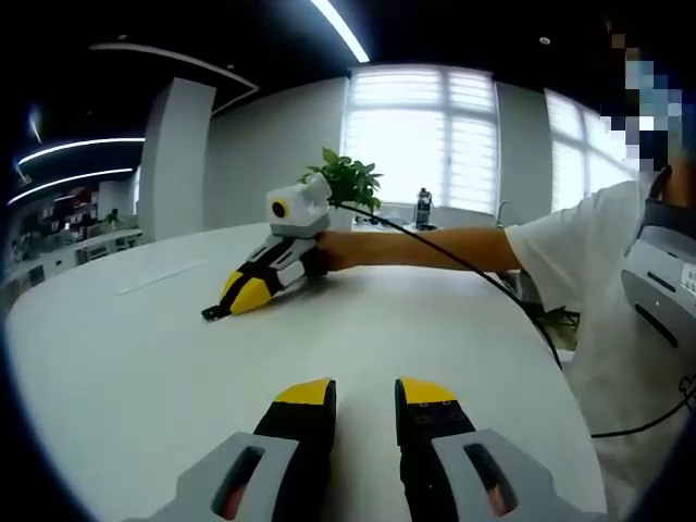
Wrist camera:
Is the potted plant located at (x=348, y=177) nearer the camera than pixel (x=351, y=137), or is it the reverse?

The potted plant located at (x=348, y=177)

So how far away from us is the bottle located at (x=423, y=207) in this picture? Round it.

Approximately 1.2 m

Which is nearest the camera out of pixel (x=290, y=138) and pixel (x=216, y=421)?

Pixel (x=216, y=421)

depth from camera for pixel (x=419, y=139)
Round it.

Approximately 2.1 m

How far is pixel (x=291, y=96) from where the picture was taken? Round it.

Approximately 2.2 m

From the camera, how far is pixel (x=393, y=212)? Round it.

Approximately 2.3 m

What's the z-distance of pixel (x=370, y=159) from the camera? Round it.

Approximately 2.3 m

